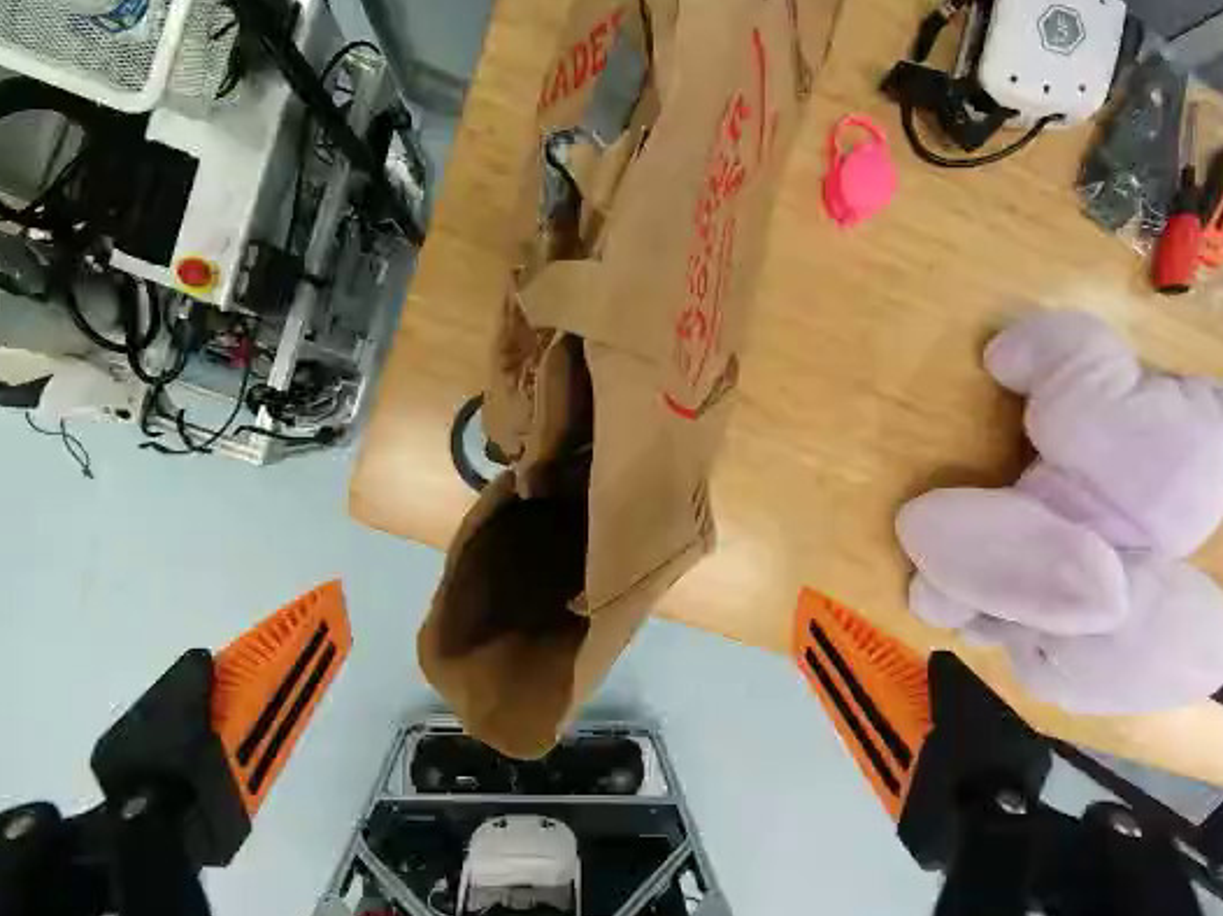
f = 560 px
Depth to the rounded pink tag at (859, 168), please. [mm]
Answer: 430 mm
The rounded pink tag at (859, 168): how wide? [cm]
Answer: 5.4 cm
